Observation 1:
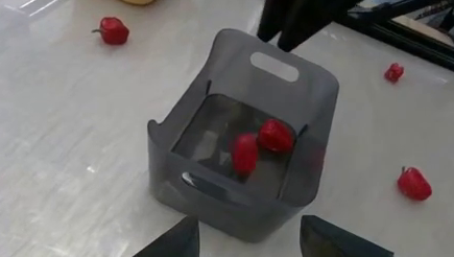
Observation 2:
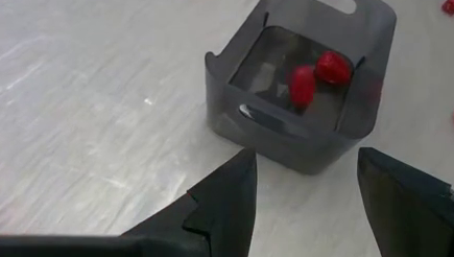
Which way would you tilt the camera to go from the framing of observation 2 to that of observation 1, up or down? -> up
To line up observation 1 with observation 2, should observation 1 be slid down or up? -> up
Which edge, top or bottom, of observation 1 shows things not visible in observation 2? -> top
